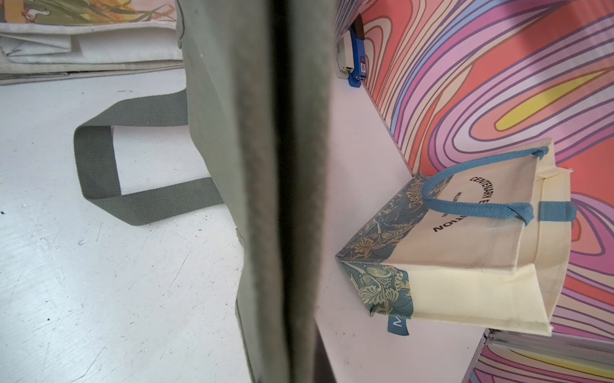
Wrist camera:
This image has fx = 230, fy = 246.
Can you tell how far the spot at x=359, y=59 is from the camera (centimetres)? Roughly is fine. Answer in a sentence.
Measured from the camera, the spot at x=359, y=59 is 55 cm away.
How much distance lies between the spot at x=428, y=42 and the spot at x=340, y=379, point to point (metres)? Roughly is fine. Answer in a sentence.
The 3D distance between the spot at x=428, y=42 and the spot at x=340, y=379 comes to 0.63 m.
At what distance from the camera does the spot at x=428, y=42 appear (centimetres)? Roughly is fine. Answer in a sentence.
The spot at x=428, y=42 appears at a camera distance of 51 cm.
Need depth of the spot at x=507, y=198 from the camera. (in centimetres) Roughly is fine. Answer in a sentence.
The range from the camera to the spot at x=507, y=198 is 32 cm.
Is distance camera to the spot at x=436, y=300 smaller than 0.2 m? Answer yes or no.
No.
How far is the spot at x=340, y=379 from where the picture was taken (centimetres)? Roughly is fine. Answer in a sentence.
The spot at x=340, y=379 lies at roughly 37 cm from the camera.
